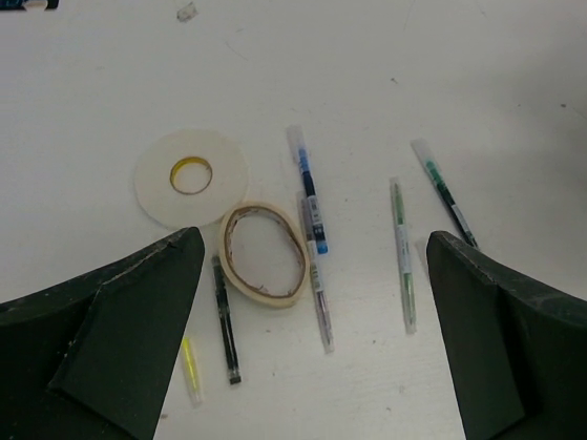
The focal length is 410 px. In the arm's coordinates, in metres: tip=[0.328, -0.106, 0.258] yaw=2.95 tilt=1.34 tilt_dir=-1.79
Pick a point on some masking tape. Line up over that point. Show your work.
Masking tape: pixel (244, 209)
Going straight down, the gripper lands at: (294, 328)
Gap right in the picture ≈ -0.052 m
Gap up in the picture ≈ 0.107 m
Picture right, in the arm's axes = (cos(yaw), sin(yaw)) = (cos(2.95), sin(2.95)) = (-0.982, 0.190)
Picture up, in the arm's axes = (-sin(yaw), cos(yaw)) = (-0.190, -0.982)
Move = gap right × picture right + gap up × picture up = -0.052 × (-0.982, 0.190) + 0.107 × (-0.190, -0.982) = (0.031, -0.115) m
New position = tip + move = (0.328, -0.106) + (0.031, -0.115) = (0.359, -0.221) m
Distance to move = √(0.031² + (-0.115)²) = 0.119 m
Lined up before the move (within 0.02 m)? 0.119 ≥ 0.02, so no
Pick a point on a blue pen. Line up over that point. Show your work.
Blue pen: pixel (295, 135)
Going straight down, the gripper lands at: (294, 328)
Gap right in the picture ≈ -0.007 m
Gap up in the picture ≈ 0.196 m
Picture right, in the arm's axes = (cos(yaw), sin(yaw)) = (cos(2.95), sin(2.95)) = (-0.982, 0.190)
Picture up, in the arm's axes = (-sin(yaw), cos(yaw)) = (-0.190, -0.982)
Move = gap right × picture right + gap up × picture up = -0.007 × (-0.982, 0.190) + 0.196 × (-0.190, -0.982) = (-0.030, -0.194) m
New position = tip + move = (0.328, -0.106) + (-0.030, -0.194) = (0.298, -0.300) m
Distance to move = √((-0.030)² + (-0.194)²) = 0.196 m
Lined up before the move (within 0.02 m)? 0.196 ≥ 0.02, so no
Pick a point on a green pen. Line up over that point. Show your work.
Green pen: pixel (397, 203)
Going straight down, the gripper lands at: (294, 328)
Gap right in the picture ≈ 0.100 m
Gap up in the picture ≈ 0.122 m
Picture right, in the arm's axes = (cos(yaw), sin(yaw)) = (cos(2.95), sin(2.95)) = (-0.982, 0.190)
Picture up, in the arm's axes = (-sin(yaw), cos(yaw)) = (-0.190, -0.982)
Move = gap right × picture right + gap up × picture up = 0.100 × (-0.982, 0.190) + 0.122 × (-0.190, -0.982) = (-0.121, -0.101) m
New position = tip + move = (0.328, -0.106) + (-0.121, -0.101) = (0.207, -0.207) m
Distance to move = √((-0.121)² + (-0.101)²) = 0.158 m
Lined up before the move (within 0.02 m)? 0.158 ≥ 0.02, so no
